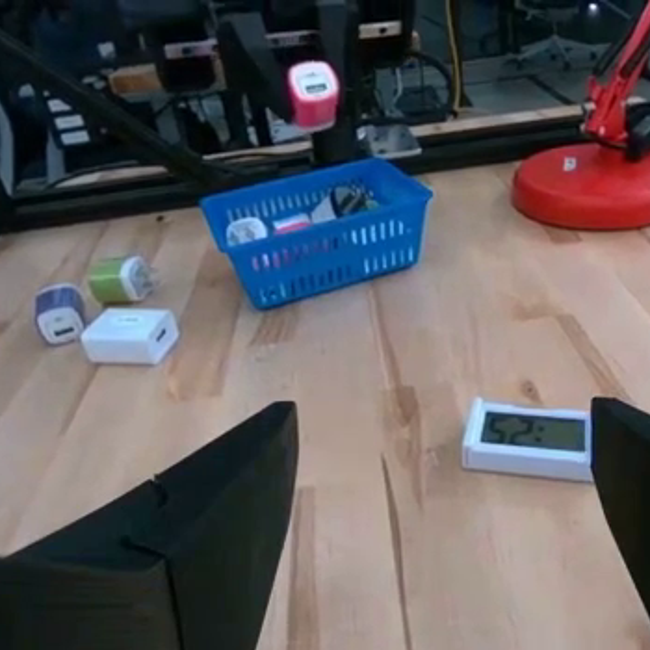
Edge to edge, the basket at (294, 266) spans 13.9 cm.
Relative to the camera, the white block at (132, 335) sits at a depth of 38.0 cm.
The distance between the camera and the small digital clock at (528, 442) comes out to 27.7 cm.
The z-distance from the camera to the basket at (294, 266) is 41.2 cm.
